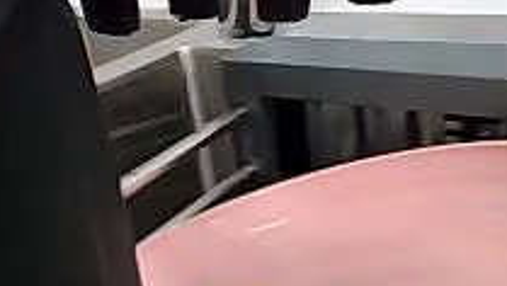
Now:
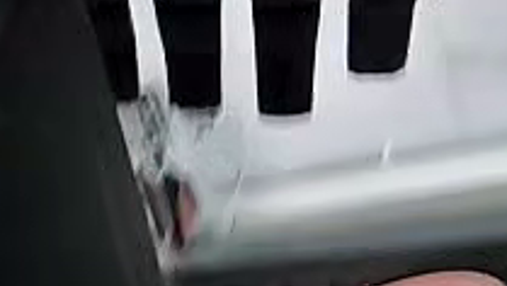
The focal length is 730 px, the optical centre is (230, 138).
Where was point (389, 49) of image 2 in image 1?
moved
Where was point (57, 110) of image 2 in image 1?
on the gripper
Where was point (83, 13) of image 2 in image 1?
on the gripper
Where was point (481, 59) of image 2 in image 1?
out of view
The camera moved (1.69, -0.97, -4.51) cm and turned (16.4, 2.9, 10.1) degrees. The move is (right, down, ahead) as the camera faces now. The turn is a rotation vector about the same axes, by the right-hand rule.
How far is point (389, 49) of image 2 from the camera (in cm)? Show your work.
Match in image 1: it moved, so can't triangulate
Depth ~ 14.9 cm
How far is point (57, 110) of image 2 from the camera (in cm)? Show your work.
Match in image 1: it moves with the camera, so can't triangulate
Depth ~ 5.7 cm
